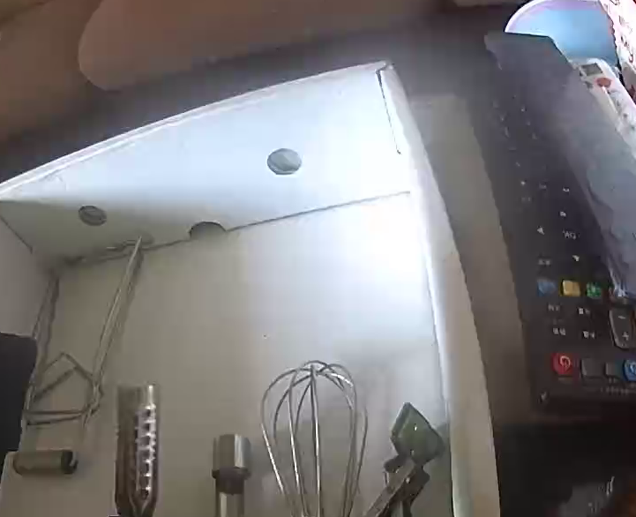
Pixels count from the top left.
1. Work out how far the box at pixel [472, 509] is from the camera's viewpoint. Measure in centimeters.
about 14.5 centimeters
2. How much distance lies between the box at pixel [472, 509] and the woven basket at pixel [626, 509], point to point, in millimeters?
about 79 millimeters
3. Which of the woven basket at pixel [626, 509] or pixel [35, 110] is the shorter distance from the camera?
the woven basket at pixel [626, 509]
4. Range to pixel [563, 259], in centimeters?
about 19.0 centimeters
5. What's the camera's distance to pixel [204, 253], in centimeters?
about 38.7 centimeters
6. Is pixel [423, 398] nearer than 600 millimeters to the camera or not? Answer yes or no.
yes
